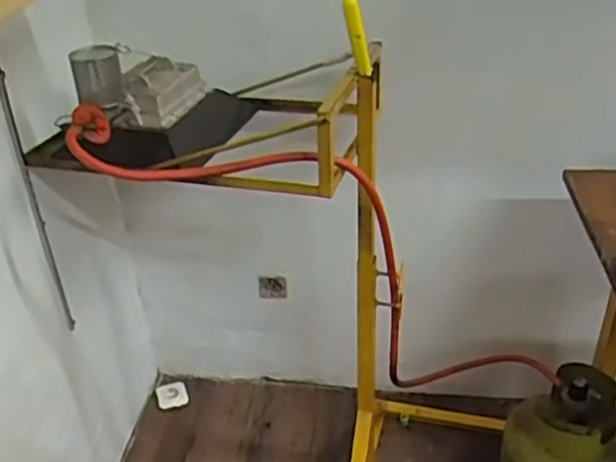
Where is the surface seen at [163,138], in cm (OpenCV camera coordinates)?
(-25.7, -16.4, 125.4)

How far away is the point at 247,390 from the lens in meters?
2.096

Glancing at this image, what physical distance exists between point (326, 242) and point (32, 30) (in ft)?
2.622

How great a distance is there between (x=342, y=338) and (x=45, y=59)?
109.1cm

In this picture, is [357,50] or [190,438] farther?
[190,438]

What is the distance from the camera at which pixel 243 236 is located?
1.757 metres

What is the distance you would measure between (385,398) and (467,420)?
24.4cm

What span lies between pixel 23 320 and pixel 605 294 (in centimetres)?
140.6

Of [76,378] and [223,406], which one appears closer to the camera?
[76,378]

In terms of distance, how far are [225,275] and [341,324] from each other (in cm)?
36.1

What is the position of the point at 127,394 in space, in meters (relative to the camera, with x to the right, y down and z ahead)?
(-0.481, 0.437, 1.880)

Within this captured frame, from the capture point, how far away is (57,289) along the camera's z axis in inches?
58.30

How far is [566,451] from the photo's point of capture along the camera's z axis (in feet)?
4.757

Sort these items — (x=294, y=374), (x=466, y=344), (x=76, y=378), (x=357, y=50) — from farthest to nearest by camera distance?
1. (x=294, y=374)
2. (x=466, y=344)
3. (x=76, y=378)
4. (x=357, y=50)

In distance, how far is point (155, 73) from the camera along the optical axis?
4.413ft

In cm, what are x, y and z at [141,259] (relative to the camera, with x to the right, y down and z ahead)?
(-43.4, 7.4, 183.9)

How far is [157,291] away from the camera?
194.1 cm

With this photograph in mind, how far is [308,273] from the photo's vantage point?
1.837 m

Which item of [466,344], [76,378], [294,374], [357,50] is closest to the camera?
[357,50]

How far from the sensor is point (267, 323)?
201.5 centimetres

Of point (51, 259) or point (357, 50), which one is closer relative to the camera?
point (357, 50)

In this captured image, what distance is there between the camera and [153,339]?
201.9cm

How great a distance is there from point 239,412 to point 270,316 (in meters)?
0.313
